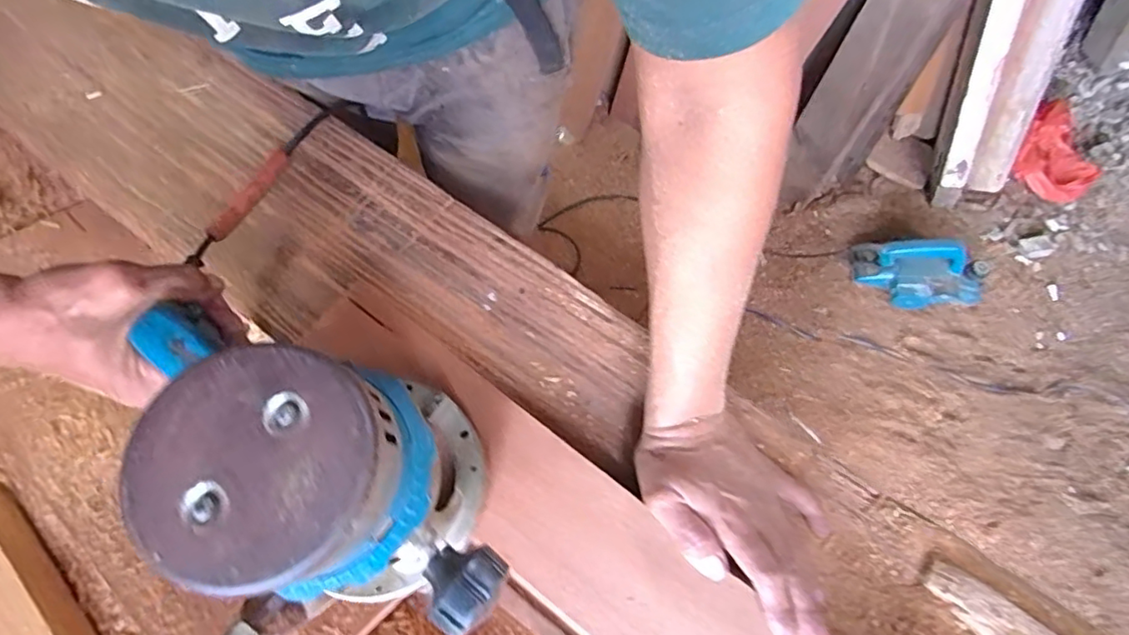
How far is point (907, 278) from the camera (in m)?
1.15
